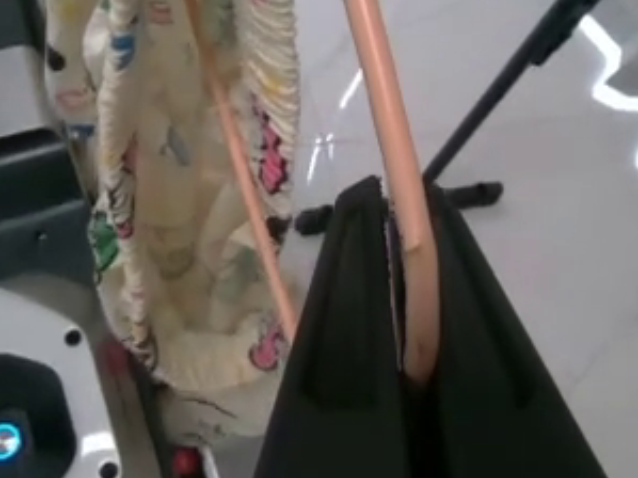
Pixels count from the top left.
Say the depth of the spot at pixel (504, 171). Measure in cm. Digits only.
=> 136.8
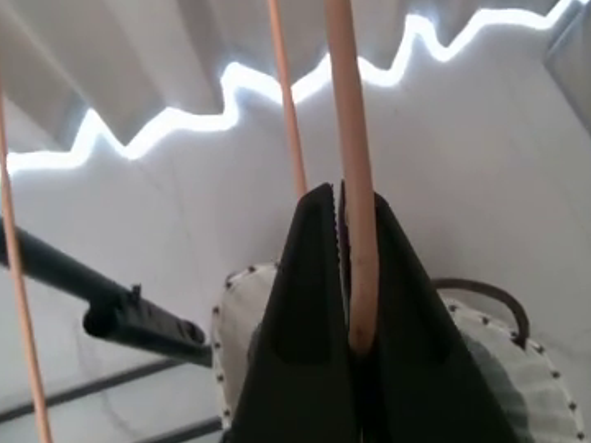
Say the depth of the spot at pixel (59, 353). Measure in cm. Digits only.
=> 111.1
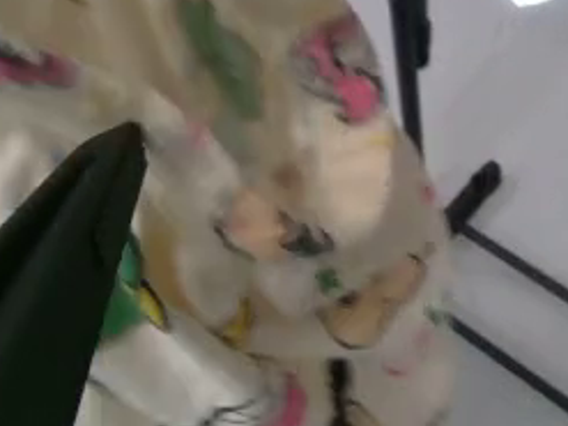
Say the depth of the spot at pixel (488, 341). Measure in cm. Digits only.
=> 113.3
